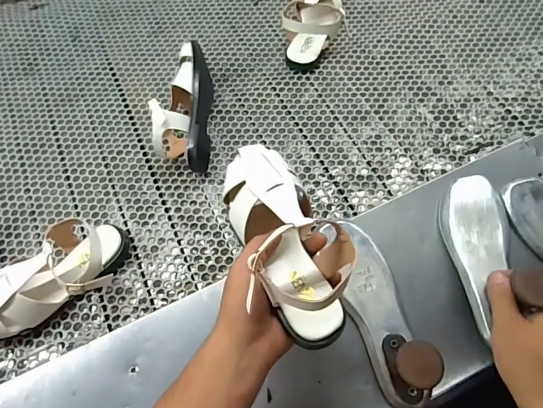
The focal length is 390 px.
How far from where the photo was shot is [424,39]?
76.6cm

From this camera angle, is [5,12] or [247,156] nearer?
[247,156]

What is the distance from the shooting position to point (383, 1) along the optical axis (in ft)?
2.711

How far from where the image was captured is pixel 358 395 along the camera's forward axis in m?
0.486

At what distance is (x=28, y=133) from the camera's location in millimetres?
728

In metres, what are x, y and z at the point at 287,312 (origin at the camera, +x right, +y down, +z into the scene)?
(0.016, 0.108, 0.393)

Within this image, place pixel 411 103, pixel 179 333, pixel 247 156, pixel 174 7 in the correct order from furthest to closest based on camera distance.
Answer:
pixel 174 7 > pixel 411 103 > pixel 179 333 > pixel 247 156

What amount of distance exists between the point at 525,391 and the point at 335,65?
1.943ft

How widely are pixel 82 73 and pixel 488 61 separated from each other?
0.787 metres

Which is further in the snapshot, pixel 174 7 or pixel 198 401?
pixel 174 7

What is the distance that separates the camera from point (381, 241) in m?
0.556

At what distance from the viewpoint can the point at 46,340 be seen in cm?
55.5

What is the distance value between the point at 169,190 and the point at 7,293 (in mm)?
265

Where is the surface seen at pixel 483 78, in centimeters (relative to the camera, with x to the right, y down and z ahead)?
(38.5, -22.9, 71.3)

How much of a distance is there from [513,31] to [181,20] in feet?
2.203

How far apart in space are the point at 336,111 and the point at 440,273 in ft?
1.091

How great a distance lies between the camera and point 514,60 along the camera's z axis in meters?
0.723

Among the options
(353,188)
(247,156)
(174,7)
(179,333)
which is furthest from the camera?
(174,7)

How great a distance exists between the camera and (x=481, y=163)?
601 mm

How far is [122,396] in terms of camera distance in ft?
1.593

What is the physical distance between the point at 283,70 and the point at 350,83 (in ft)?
0.427

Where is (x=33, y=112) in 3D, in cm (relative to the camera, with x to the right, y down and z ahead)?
(-45.6, -17.5, 74.9)

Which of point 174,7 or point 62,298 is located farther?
point 174,7
